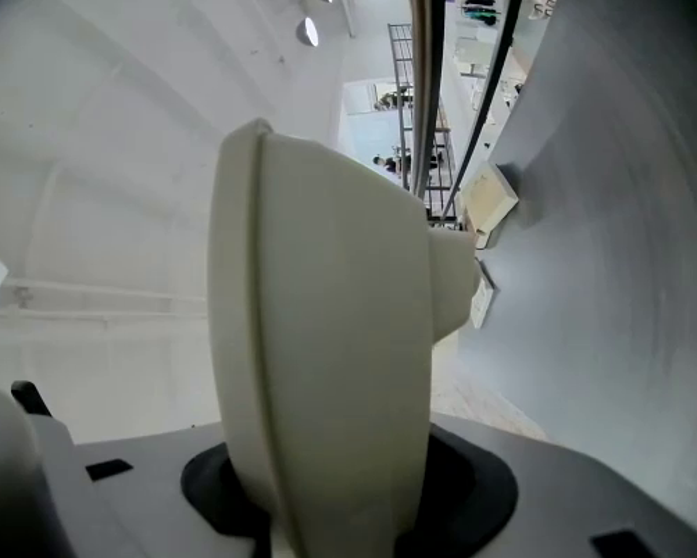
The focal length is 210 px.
The distance from the camera to point (170, 276) comes out to 2.11 meters.
The camera depth at point (188, 163) is 2.35 meters.
The range from the camera to point (507, 142) is 0.50 meters.
